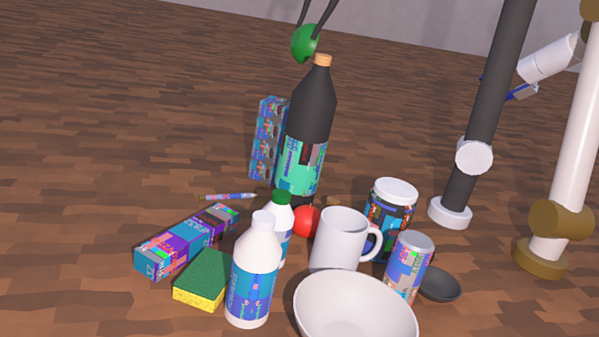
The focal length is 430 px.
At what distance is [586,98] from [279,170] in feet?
1.891

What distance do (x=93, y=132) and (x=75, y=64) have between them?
1.871 feet

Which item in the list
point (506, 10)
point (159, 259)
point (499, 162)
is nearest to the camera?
point (159, 259)

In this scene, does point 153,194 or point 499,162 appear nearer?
point 153,194

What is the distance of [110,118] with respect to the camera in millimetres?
1102

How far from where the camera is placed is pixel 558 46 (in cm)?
89.0

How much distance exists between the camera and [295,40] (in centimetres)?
93.2

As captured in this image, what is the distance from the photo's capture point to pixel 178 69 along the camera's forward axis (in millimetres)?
1639

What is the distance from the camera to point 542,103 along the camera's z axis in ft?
8.171

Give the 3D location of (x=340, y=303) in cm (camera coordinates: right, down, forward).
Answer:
(6.1, 20.0, 63.2)

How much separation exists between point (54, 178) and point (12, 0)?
189.8cm

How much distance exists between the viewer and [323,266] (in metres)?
0.681

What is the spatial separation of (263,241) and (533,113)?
2126 millimetres

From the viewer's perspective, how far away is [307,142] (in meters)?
0.797

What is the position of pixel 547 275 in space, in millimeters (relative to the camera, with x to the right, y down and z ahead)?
(474, 204, 818)

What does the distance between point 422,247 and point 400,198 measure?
0.130 m

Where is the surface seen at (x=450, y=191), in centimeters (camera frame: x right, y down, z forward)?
(32.7, 5.0, 92.3)

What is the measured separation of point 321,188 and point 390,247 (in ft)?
0.914

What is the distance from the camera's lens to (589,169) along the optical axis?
778 mm

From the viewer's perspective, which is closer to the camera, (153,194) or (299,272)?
(299,272)

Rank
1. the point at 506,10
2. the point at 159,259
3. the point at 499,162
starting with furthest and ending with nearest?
1. the point at 499,162
2. the point at 506,10
3. the point at 159,259

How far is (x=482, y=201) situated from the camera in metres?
1.096
